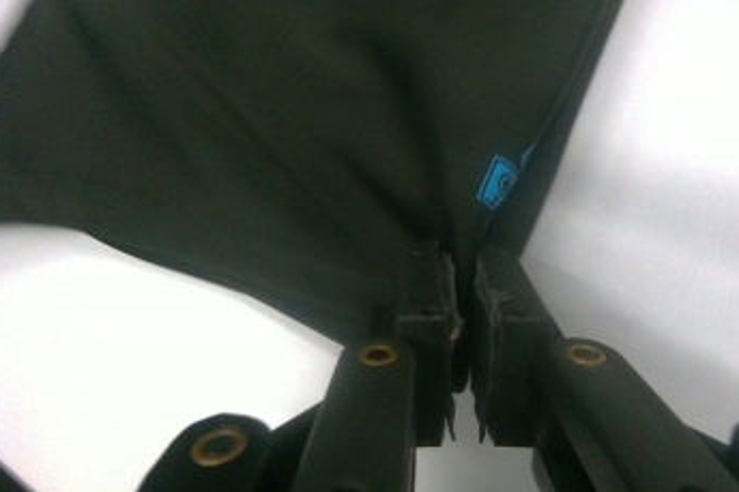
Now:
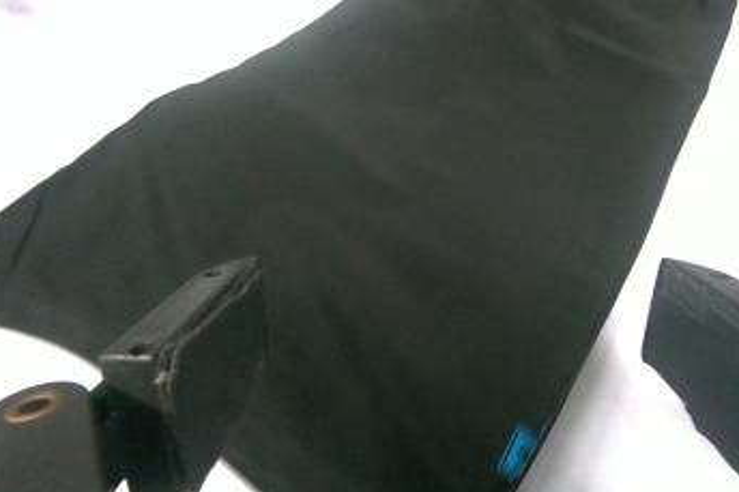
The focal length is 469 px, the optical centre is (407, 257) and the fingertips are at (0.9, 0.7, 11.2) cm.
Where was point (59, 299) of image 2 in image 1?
[46, 184]
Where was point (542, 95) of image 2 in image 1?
out of view
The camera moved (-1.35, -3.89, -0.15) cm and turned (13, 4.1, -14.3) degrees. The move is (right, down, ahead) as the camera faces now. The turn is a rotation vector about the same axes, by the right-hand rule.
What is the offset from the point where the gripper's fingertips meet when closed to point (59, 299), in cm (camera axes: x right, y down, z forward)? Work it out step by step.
Same point in image 1: (46, 184)
Lens distortion: small
Corrected for the turn = (46, 184) rotated by (-13, -4.1, 14.3) degrees = (20, 196)
Disparity in y = 196 - 299 = -103 px
Pixels from centre = 196 - 257 = -61 px
Depth = (focal length * move down - pixels from centre * move ahead) / disparity = (469 * (-3.89) - (-61) * (-0.15)) / (-103) = (-1824.41 - 9.15) / (-103) = -1833.56 / (-103) = 17.8 cm
Right of the camera ≈ -13.4 cm
Down from the camera ≈ 1.6 cm
From the fingertips = (right, down, depth) - fingertips = (-13.4, 1.6, 17.8) - (0.9, 0.7, 11.2) = (-14.3, 0.9, 6.6) cm
Between the fingers? no
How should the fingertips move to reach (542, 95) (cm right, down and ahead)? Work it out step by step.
Same point in image 1: out of view, so can't triangulate
Depth ≈ 20.6 cm
Right of the camera = (x - centre x) * depth / focal length = (542 - 407) * 20.6 / 469 = 5.9 cm
Down from the camera = (y - centre y) * depth / focal length = (95 - 257) * 20.6 / 469 = -7.1 cm
From the fingertips = (right, down, depth) - fingertips = (5.9, -7.1, 20.6) - (0.9, 0.7, 11.2) = (5.0, -7.8, 9.4) cm
Between the fingers? no
